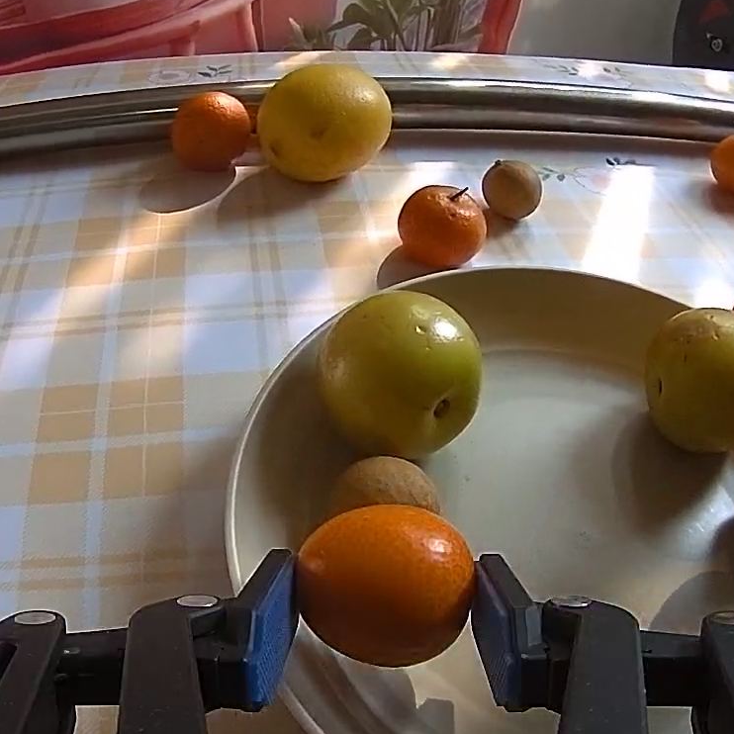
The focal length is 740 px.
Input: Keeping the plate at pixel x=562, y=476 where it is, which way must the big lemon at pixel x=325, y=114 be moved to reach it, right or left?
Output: right
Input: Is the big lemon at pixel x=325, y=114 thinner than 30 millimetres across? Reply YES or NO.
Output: NO
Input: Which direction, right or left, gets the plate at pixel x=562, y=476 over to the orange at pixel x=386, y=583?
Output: left
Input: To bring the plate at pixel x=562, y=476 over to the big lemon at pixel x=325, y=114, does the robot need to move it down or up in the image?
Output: up
